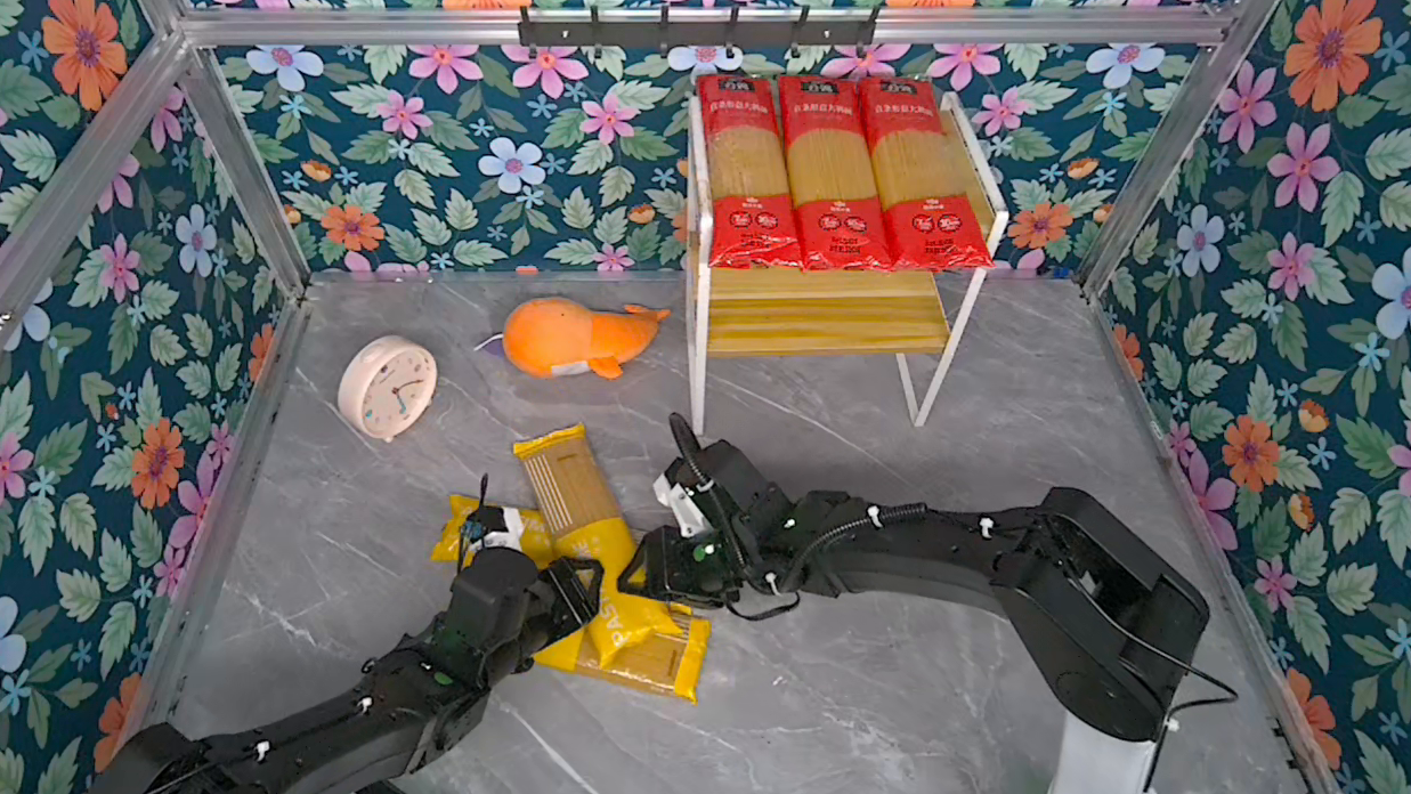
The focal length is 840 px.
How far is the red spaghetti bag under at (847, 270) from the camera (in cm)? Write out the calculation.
Opposite edges: (803, 269), (891, 270)
True size ≈ 8.1 cm
Size in the image = sqrt((891 - 803)^2 + (270 - 269)^2) = 88 px
Distance from the camera = focal length * true size / size in the image = 840 * 8.1 / 88 = 77.3 cm
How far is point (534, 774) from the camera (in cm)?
81.8
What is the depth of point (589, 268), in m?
1.261
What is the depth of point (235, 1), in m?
0.939
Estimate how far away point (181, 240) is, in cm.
100.9
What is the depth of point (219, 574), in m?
0.970
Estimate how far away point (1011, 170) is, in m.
1.130
